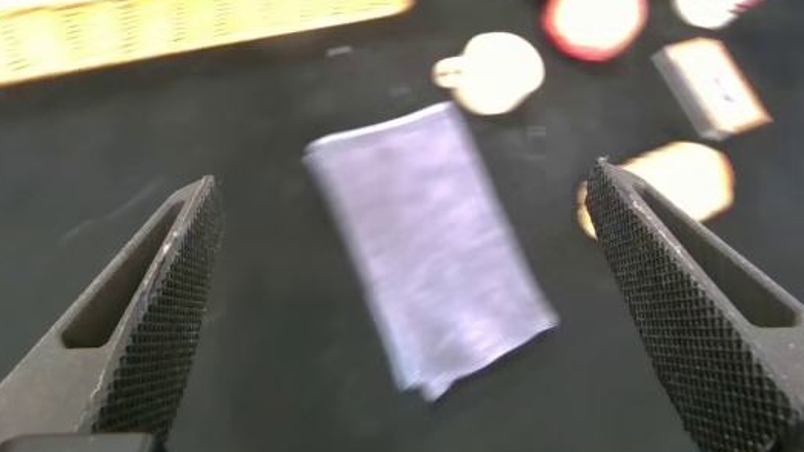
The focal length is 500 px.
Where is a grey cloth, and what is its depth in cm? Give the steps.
Location: (460, 306)
Edges: (371, 126), (483, 364)
Size in the image = √((483 - 371)² + (364 - 126)²) = 263 px
True size ≈ 17.7 cm
Distance from the camera = focal length · true size / size in the image = 500 · 17.7 / 263 = 33.7 cm
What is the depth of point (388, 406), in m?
0.30
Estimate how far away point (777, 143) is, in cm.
50.3
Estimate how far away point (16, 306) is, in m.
0.26
